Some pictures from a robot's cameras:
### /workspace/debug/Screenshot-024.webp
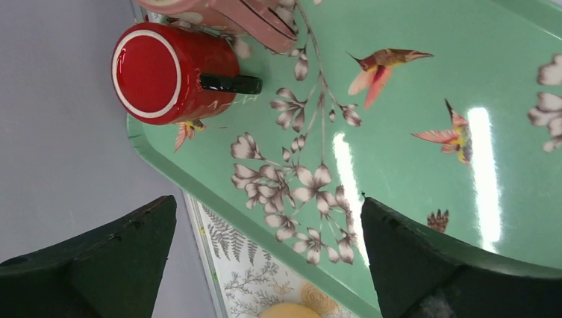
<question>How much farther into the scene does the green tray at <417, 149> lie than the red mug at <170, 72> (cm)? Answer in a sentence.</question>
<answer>The green tray at <417, 149> is farther by 4.1 centimetres.</answer>
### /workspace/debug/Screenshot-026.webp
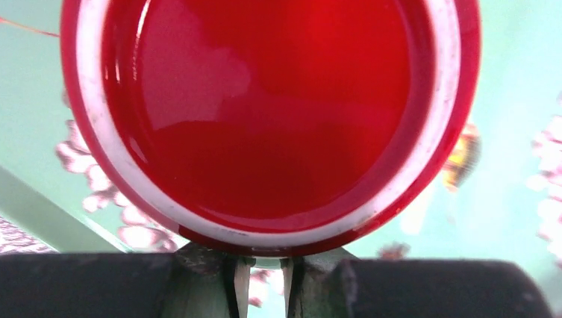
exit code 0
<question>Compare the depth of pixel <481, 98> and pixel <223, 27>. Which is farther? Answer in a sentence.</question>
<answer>Pixel <481, 98> is further away.</answer>
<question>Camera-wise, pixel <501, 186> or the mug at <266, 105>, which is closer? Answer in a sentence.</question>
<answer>It looks like the mug at <266, 105> is nearer.</answer>
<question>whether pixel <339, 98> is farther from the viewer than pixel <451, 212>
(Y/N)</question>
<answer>N</answer>
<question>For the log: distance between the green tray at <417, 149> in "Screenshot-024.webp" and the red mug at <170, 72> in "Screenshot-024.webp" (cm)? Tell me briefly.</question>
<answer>Around 22.0 centimetres.</answer>
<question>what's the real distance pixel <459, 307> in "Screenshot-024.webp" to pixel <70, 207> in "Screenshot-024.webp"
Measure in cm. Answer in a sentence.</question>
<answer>They're about 31.6 centimetres apart.</answer>
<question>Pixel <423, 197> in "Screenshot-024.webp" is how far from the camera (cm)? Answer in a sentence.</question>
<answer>Pixel <423, 197> in "Screenshot-024.webp" sits about 29.7 centimetres away.</answer>
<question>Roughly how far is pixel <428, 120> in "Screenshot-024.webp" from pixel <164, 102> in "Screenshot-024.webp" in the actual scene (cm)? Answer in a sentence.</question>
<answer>That's roughly 22.4 centimetres.</answer>
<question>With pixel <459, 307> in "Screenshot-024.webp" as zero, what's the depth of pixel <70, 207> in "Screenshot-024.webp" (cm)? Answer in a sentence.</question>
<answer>Pixel <70, 207> in "Screenshot-024.webp" is 21.4 centimetres farther back.</answer>
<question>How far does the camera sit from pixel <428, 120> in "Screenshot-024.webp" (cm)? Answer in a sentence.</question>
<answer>The camera is 28.1 centimetres from pixel <428, 120> in "Screenshot-024.webp".</answer>
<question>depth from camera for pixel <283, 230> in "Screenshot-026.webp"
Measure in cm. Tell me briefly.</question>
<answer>Around 8.7 centimetres.</answer>
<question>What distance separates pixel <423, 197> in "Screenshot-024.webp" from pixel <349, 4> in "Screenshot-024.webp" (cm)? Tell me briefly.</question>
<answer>approx 18.4 centimetres</answer>
